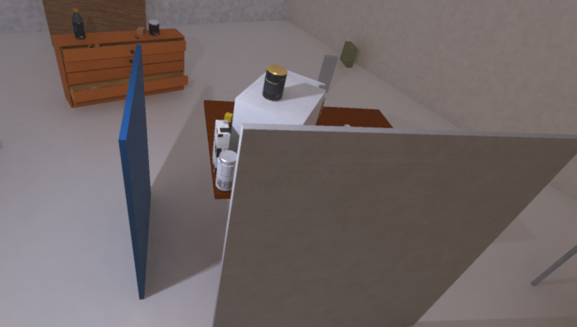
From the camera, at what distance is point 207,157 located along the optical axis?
7.726ft

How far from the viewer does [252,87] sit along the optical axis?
1.29 metres

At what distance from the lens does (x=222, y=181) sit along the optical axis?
121.1cm

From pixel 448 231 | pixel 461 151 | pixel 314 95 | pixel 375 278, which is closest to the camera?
pixel 461 151

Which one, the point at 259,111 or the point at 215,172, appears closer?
the point at 259,111

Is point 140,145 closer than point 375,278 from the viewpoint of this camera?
No

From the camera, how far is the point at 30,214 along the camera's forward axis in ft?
5.74

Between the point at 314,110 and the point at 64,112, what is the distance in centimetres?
200.4

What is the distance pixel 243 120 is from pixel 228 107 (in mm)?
466

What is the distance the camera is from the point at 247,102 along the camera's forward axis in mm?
1199

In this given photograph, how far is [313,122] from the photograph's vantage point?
140.1 cm

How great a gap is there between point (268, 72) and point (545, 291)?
2.15 m

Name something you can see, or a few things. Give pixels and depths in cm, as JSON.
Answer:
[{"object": "can", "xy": [274, 82], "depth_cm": 118.9}, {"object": "box", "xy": [220, 140], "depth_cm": 120.7}, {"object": "jar", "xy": [226, 169], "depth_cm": 117.4}]

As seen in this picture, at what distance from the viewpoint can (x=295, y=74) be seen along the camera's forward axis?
149.4cm

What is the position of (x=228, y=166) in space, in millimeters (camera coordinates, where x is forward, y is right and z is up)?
(1166, -204, -10)

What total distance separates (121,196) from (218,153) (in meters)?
1.02

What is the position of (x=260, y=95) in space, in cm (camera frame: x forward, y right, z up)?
(125.4, -10.1, 24.7)

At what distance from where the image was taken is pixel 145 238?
1.61m
